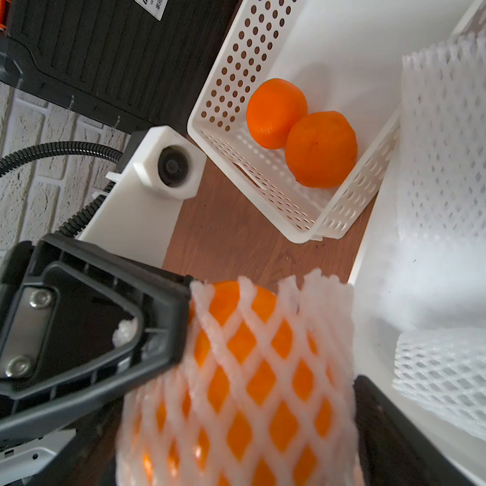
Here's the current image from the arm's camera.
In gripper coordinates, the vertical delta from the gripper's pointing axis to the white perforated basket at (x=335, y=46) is 13.4 cm up.
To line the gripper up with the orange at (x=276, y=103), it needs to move 3.0 cm to the right.
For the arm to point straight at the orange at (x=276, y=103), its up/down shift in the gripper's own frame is 7.7 cm up.
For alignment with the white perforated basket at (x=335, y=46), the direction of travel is right.
